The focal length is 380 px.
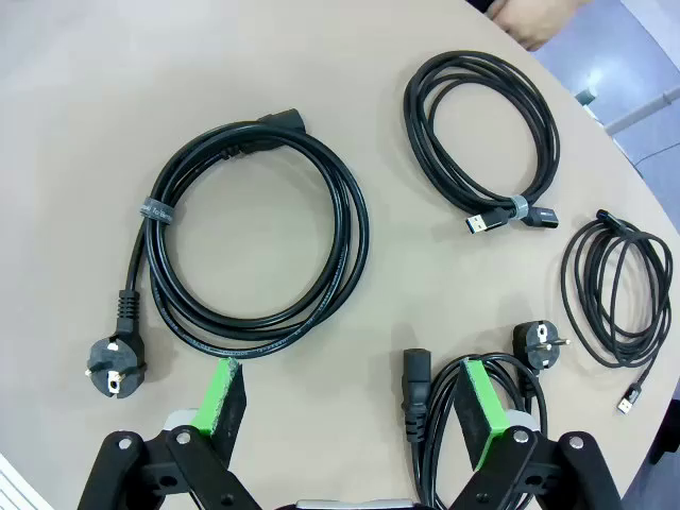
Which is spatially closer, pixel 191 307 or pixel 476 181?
pixel 191 307

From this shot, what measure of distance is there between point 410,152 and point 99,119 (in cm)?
24.4

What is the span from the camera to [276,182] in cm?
26.0

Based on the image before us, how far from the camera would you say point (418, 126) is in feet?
0.877

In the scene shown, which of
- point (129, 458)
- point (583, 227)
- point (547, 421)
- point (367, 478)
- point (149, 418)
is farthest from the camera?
point (583, 227)

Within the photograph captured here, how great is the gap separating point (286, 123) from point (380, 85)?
89mm

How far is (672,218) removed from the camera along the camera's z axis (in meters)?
1.459

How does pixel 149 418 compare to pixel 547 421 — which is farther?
pixel 547 421

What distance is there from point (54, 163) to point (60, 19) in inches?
6.47

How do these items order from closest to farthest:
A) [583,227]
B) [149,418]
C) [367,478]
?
1. [149,418]
2. [367,478]
3. [583,227]

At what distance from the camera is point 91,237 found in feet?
0.763

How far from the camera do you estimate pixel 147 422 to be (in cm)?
22.6

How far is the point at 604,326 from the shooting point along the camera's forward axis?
0.292m

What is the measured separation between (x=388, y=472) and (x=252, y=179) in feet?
0.759

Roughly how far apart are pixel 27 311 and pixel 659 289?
58.7 cm

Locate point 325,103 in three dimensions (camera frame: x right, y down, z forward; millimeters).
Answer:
(-11, -122, 273)

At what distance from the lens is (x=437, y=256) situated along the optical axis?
27.5 cm

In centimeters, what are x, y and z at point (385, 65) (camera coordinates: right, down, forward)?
(3.7, -16.5, 28.6)

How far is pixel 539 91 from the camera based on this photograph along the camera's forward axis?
0.963 feet

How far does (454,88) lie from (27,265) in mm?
373

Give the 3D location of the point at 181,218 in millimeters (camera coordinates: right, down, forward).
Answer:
(-109, -32, 246)

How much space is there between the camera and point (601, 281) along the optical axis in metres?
0.289

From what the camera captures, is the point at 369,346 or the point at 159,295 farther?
the point at 369,346
